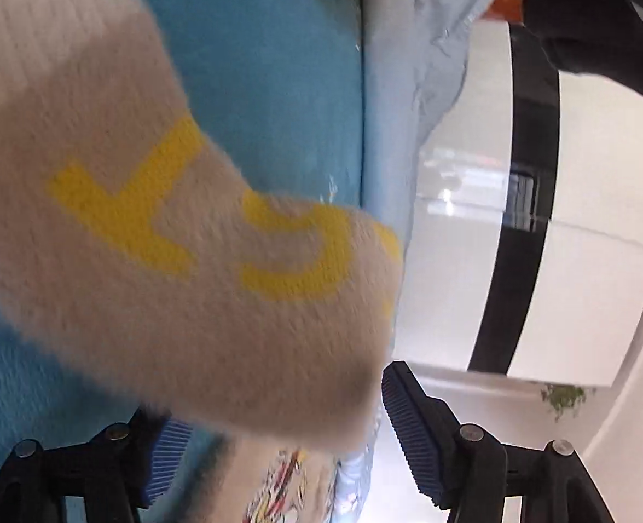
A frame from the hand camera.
Prompt: If you measured from the camera, would the spot at pixel (21, 124) or the spot at pixel (420, 281) be closer?
a) the spot at pixel (420, 281)
b) the spot at pixel (21, 124)
Response: b

Prompt: What's nearer the camera in this picture, the spot at pixel (308, 7) or the spot at pixel (430, 11)?
a) the spot at pixel (308, 7)
b) the spot at pixel (430, 11)
Response: a

Prompt: Depth estimate for the spot at pixel (496, 391), please.
a) 336.6 cm
b) 912.1 cm
c) 554.1 cm
Response: a

